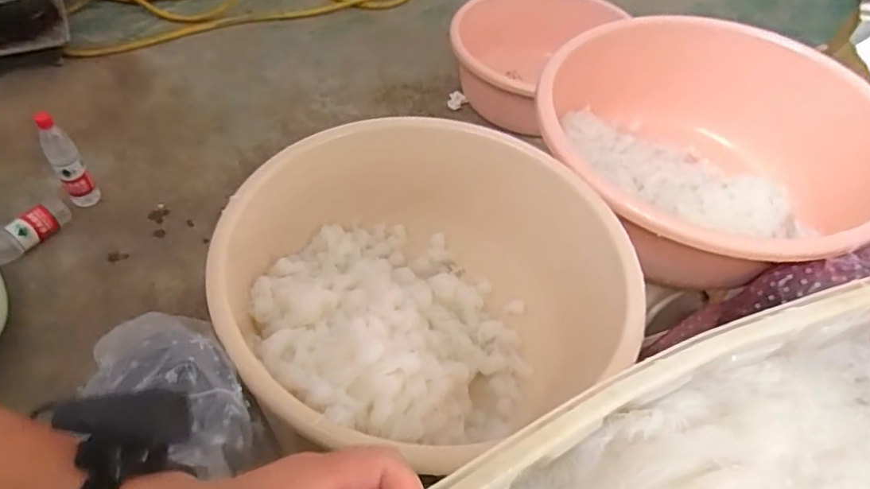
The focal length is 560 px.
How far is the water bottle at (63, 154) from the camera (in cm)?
116.2
